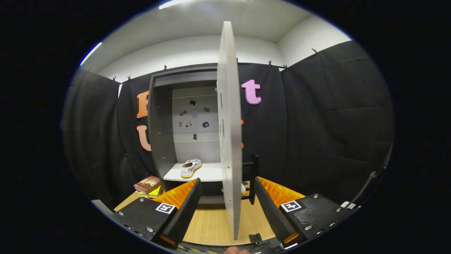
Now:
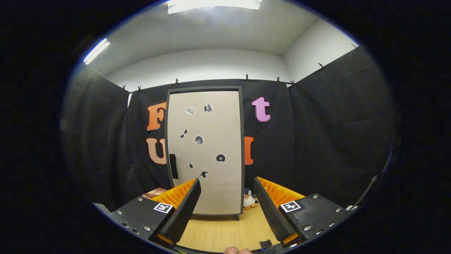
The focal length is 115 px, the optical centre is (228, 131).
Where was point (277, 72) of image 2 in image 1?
[270, 57]
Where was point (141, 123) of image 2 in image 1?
[131, 112]
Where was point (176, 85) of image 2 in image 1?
[164, 71]
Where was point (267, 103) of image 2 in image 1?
[258, 86]
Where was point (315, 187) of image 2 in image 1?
[308, 176]
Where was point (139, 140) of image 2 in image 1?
[130, 129]
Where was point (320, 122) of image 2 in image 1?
[314, 107]
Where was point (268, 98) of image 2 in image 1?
[259, 81]
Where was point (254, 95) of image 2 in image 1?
[244, 78]
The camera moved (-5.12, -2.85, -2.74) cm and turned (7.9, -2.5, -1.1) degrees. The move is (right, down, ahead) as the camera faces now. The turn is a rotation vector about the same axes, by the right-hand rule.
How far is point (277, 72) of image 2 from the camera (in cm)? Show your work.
Same point in image 1: (270, 57)
Lens distortion: too large to triangulate
Depth ≈ 147.7 cm
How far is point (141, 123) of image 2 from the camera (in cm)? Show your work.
Same point in image 1: (131, 112)
Lens distortion: too large to triangulate
Depth ≈ 99.0 cm
